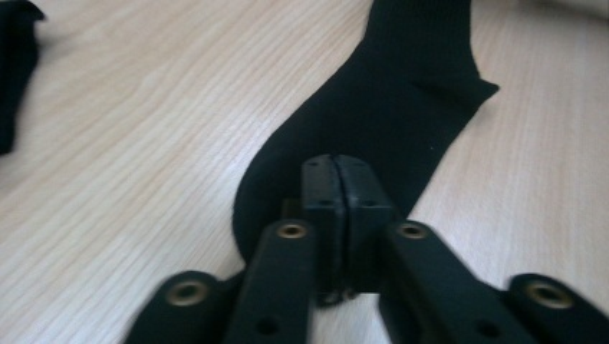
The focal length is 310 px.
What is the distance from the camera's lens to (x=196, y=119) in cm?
16.8

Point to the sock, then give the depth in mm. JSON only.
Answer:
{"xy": [388, 92], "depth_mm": 187}

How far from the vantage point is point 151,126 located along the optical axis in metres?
0.16

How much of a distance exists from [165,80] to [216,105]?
0.04m

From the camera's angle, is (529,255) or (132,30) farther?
(132,30)

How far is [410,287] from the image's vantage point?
6.1cm

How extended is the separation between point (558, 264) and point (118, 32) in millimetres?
279

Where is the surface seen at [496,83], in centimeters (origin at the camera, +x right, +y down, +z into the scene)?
(12.6, -5.8, 20.3)

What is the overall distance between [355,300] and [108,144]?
13.9 cm

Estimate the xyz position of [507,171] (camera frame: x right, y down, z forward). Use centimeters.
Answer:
(10.9, -0.1, 16.6)

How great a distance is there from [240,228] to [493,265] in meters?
0.11

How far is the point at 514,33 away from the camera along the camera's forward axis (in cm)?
24.0

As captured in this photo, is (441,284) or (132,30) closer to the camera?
(441,284)

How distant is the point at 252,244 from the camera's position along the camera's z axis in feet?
0.40

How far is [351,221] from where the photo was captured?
79 millimetres

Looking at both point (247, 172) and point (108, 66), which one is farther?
point (108, 66)

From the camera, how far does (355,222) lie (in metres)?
0.08

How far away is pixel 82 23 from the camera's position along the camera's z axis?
0.20 m
